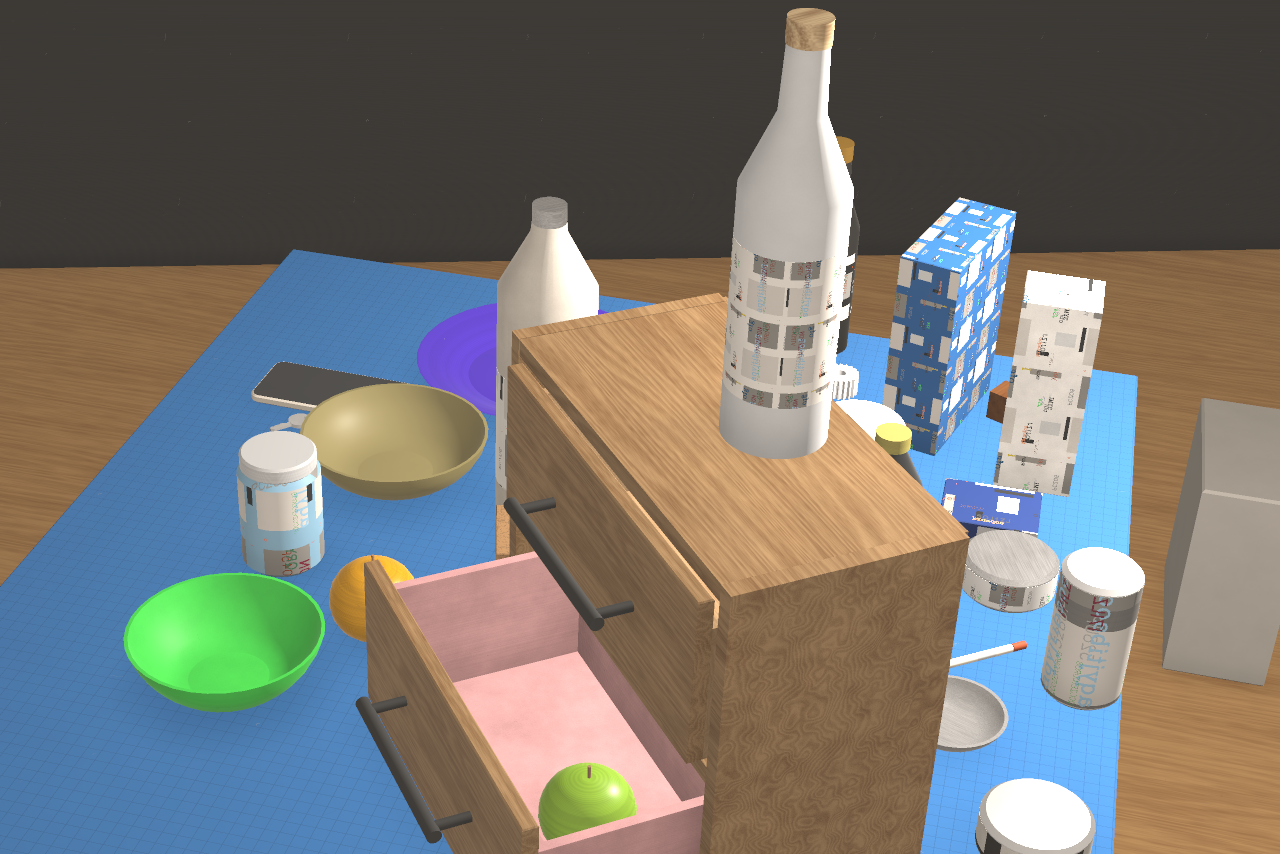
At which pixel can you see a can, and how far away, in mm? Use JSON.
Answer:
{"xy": [1092, 628], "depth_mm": 1606}

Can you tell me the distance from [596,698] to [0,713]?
18.45 inches

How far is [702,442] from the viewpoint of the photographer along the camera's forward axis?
1.39 m

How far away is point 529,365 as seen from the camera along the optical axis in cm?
149.4

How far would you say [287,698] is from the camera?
5.321 feet

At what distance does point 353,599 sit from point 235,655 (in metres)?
0.11

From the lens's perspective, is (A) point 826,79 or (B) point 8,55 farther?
(B) point 8,55

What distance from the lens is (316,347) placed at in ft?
6.91

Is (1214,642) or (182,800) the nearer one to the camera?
(182,800)

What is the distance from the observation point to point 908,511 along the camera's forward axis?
133.0cm

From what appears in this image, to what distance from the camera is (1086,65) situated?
13.747 feet

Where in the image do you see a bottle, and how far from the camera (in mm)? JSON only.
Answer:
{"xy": [788, 262], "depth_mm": 1299}

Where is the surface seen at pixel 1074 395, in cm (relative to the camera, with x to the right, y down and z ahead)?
(40.1, -2.9, 186.7)

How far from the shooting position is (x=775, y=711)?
51.54 inches

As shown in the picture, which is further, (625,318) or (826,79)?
(625,318)

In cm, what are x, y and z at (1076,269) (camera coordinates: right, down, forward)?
(93.9, -33.9, 435.2)

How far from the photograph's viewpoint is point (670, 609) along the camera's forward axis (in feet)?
4.27

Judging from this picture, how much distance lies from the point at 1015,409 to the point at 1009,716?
35.6 centimetres

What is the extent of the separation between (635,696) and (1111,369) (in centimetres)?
261.7
